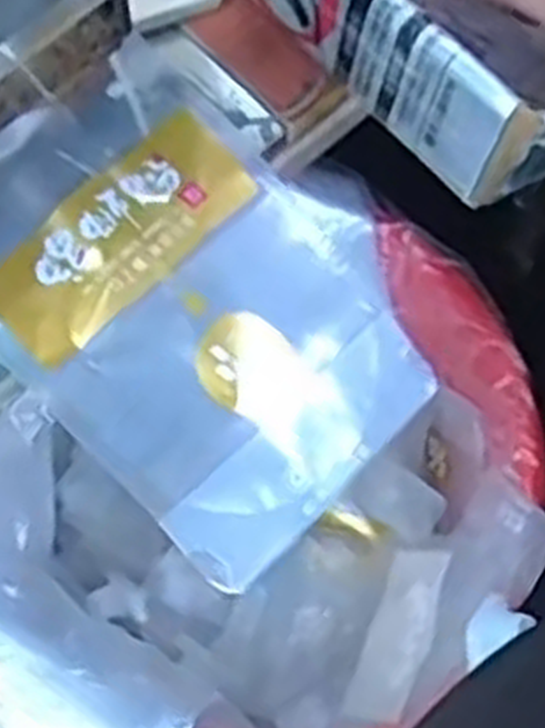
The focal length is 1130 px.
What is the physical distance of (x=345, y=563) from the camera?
2.173 ft

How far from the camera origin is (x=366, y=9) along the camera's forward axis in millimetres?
424

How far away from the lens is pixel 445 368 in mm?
671

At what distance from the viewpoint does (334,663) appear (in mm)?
630

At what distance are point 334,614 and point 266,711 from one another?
0.221 feet

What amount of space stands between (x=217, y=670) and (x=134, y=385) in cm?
31.2

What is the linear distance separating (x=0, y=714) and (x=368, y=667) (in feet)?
0.650

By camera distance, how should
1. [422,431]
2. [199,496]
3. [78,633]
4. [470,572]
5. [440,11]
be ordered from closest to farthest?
[199,496], [440,11], [78,633], [470,572], [422,431]

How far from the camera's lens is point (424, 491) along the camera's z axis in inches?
27.65

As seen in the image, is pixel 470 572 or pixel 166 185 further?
pixel 470 572

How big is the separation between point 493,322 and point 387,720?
230mm

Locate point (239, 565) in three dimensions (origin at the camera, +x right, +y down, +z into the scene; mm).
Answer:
(-10, 63, 351)

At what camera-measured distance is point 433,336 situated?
66.5 centimetres

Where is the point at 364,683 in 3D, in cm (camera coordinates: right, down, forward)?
(5.0, 17.2, 59.6)

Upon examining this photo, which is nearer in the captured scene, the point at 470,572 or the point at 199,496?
the point at 199,496

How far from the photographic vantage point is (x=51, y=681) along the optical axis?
535mm

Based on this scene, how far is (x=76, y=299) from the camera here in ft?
1.198

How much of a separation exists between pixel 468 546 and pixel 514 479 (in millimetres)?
49

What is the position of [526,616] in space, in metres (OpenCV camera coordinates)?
(0.120, 0.119, 0.530)

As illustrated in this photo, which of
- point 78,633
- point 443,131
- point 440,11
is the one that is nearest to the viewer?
point 443,131

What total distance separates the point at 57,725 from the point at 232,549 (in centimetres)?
23.1

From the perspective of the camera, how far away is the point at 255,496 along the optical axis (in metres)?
0.358

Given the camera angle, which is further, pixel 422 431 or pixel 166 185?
pixel 422 431
